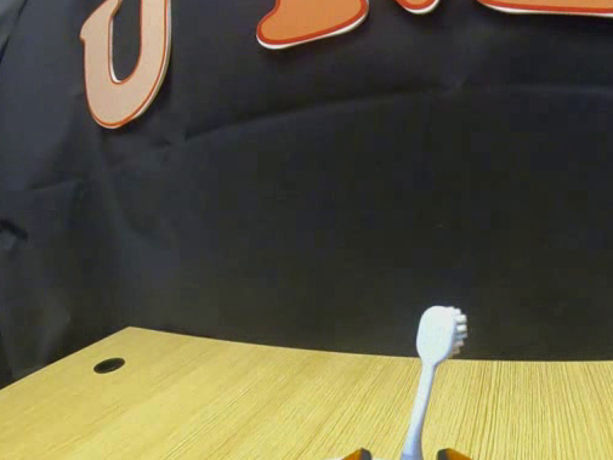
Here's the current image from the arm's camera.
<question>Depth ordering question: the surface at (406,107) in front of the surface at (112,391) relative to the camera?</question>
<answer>yes</answer>
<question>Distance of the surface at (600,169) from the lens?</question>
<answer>Looks like 11.0 in.</answer>
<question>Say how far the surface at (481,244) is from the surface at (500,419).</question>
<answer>They're about 7.3 in apart.</answer>
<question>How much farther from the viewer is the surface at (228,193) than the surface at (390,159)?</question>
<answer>Looks like 4.1 in.</answer>
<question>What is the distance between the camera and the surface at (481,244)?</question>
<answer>It's roughly 13.9 in from the lens.</answer>
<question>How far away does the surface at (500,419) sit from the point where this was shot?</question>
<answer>About 10.7 in from the camera.</answer>
